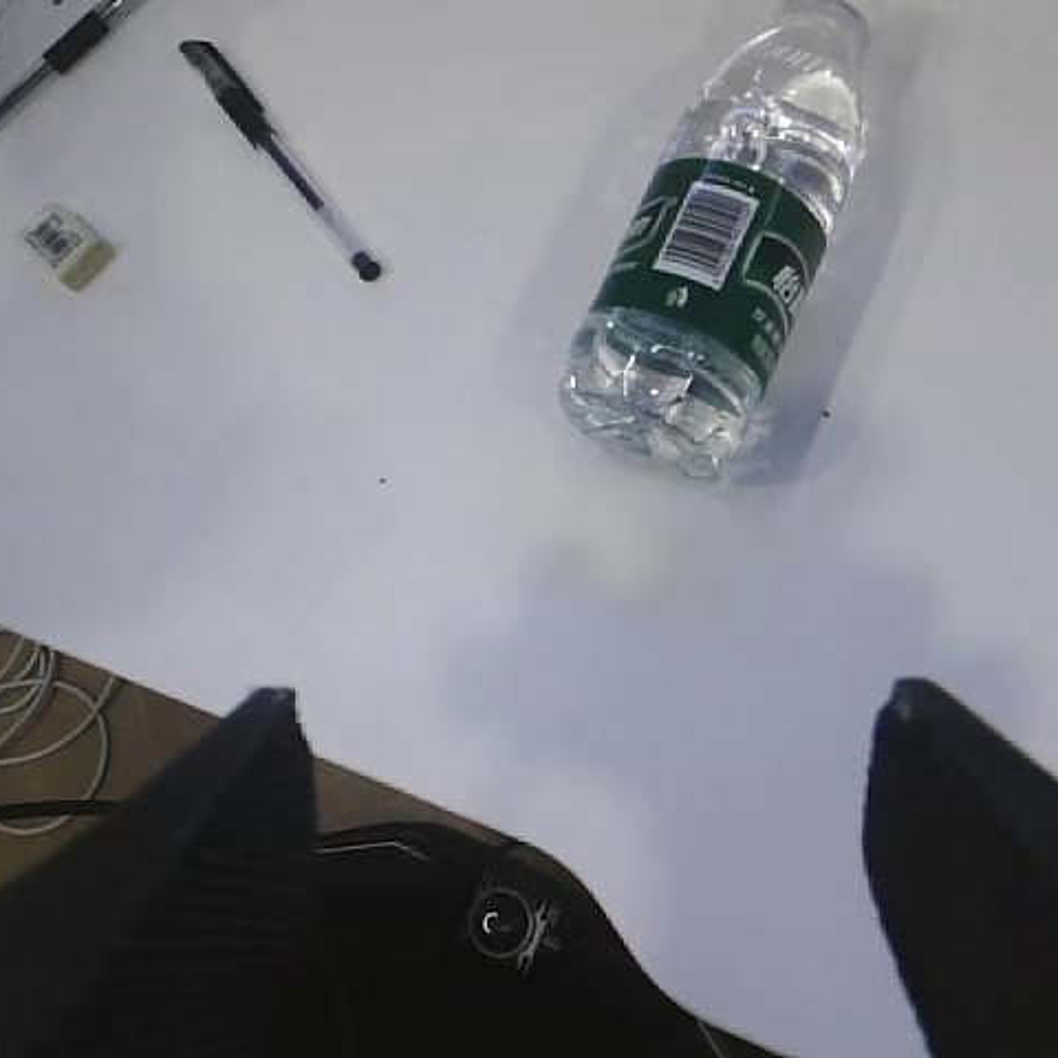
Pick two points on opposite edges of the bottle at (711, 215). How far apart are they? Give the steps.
True size ≈ 5.8 cm
Opposite edges: (646, 187), (819, 264)
Apparent size = √((819 − 646)² + (264 − 187)²) = 189 px
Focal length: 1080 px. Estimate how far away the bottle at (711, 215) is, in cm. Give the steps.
Depth = focal length × true size ÷ apparent size = 1080 × 5.8 ÷ 189 = 33.1 cm
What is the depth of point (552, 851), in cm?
32.6
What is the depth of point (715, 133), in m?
0.33
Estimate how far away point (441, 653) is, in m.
0.35
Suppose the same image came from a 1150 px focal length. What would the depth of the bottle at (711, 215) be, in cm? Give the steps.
Depth = focal length × true size ÷ apparent size = 1150 × 5.8 ÷ 189 = 35.3 cm
